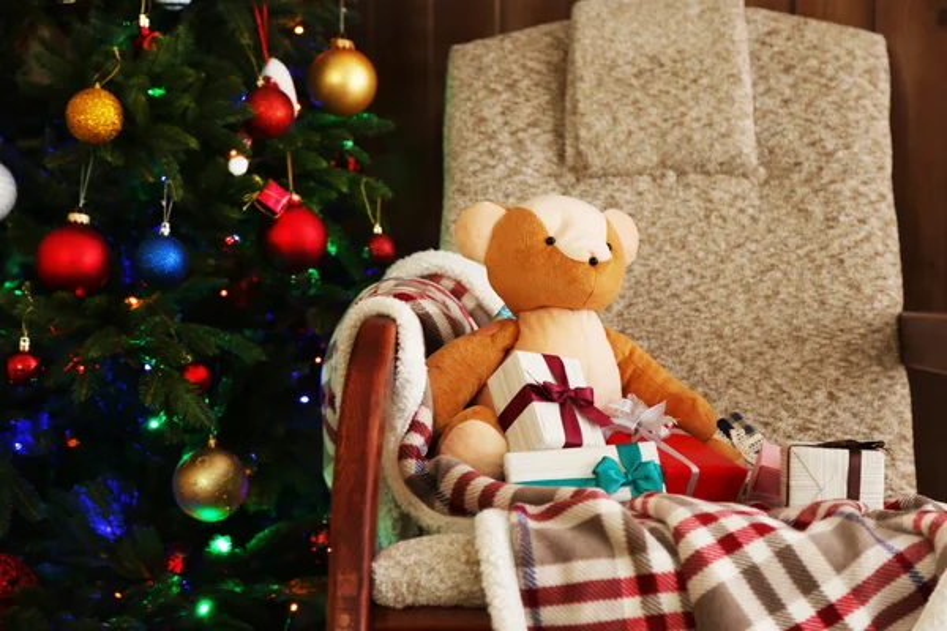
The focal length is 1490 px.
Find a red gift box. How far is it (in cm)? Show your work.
Position in the image: (706, 464)
Edges: (614, 433), (742, 489)
Apparent size = sqrt((742 - 614)**2 + (489 - 433)**2) = 140 px
True size ~ 14.2 cm
Depth = focal length * true size / apparent size = 1490 * 14.2 / 140 = 151.1 cm
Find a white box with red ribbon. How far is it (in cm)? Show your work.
Position in the image: (545, 403)
Edges: (496, 371), (603, 440)
Apparent size = sqrt((603 - 496)**2 + (440 - 371)**2) = 127 px
True size ~ 13.2 cm
Depth = focal length * true size / apparent size = 1490 * 13.2 / 127 = 154.9 cm
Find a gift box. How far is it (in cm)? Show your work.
Position in the image: (591, 469)
Edges: (504, 467), (660, 470)
Apparent size = sqrt((660 - 504)**2 + (470 - 467)**2) = 156 px
True size ~ 15.3 cm
Depth = focal length * true size / apparent size = 1490 * 15.3 / 156 = 146.1 cm
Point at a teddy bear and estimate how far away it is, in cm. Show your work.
Position in the image: (551, 321)
Edges: (497, 478), (557, 197)
Apparent size = sqrt((557 - 497)**2 + (478 - 197)**2) = 287 px
True size ~ 31.6 cm
Depth = focal length * true size / apparent size = 1490 * 31.6 / 287 = 164.1 cm
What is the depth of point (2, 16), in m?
1.965
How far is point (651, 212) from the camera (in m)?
2.142
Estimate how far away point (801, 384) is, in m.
2.073
